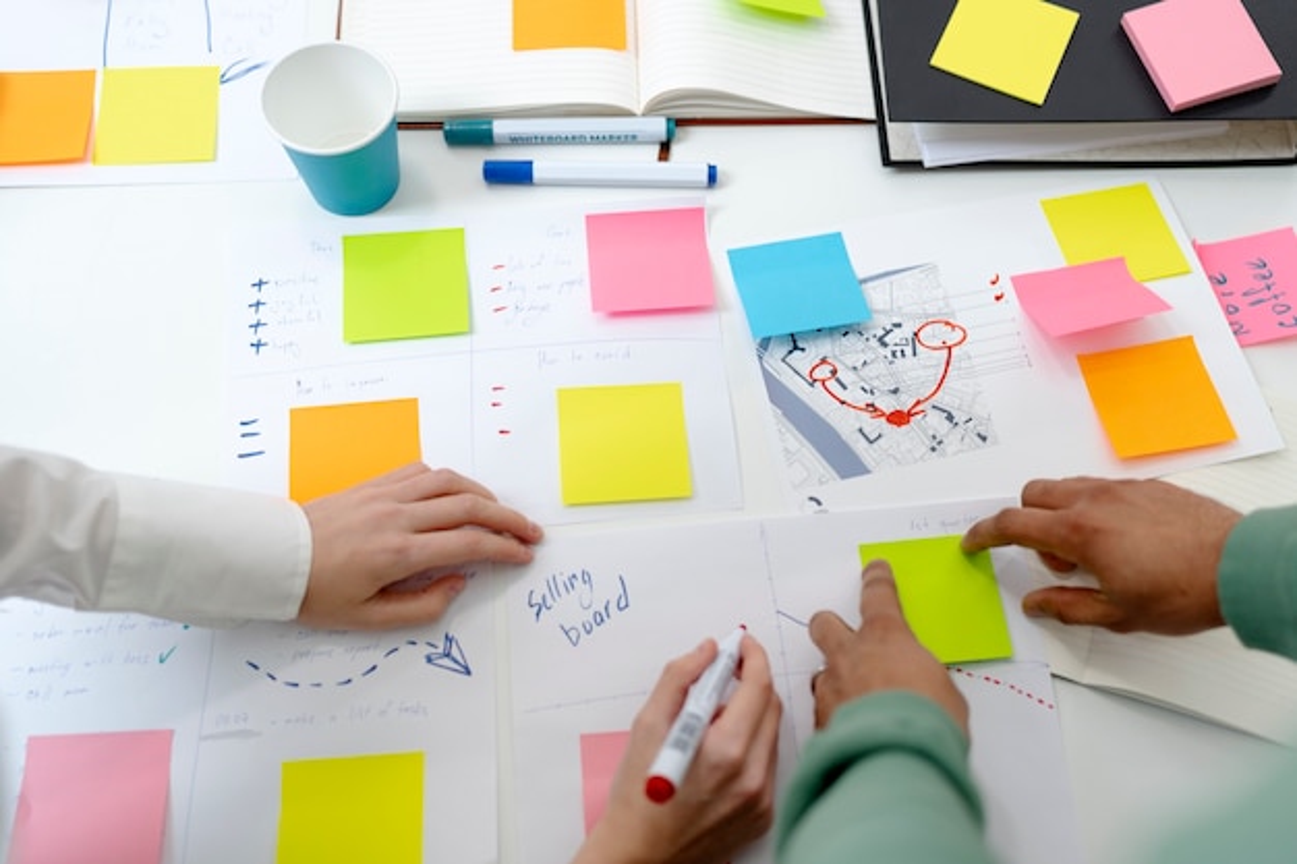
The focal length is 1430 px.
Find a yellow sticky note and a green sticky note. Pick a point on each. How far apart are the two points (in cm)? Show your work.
Yellow sticky note: at (1157, 398), depth ≈ 74.6 cm
Green sticky note: at (947, 597), depth ≈ 70.1 cm
Gap across the image ≈ 15.4 cm
Depth gap = 74.6 - 70.1 = 4.5 cm
Distance = √(gap across the image² + depth gap²) = √(15.4² + 4.5²) = 16.0 cm
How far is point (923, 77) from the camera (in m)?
0.797
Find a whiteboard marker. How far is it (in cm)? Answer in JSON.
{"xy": [599, 173], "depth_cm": 78.8}
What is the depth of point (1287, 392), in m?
0.750
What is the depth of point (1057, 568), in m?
0.697
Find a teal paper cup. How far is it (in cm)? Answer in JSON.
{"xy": [336, 123], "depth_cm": 77.3}
